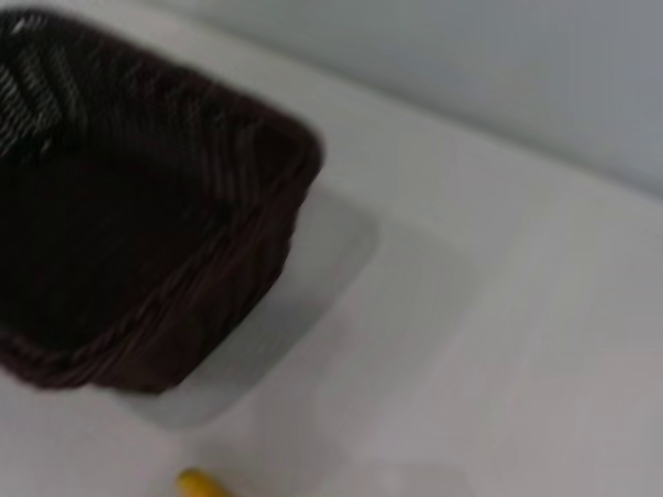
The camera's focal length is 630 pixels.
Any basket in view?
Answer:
yes
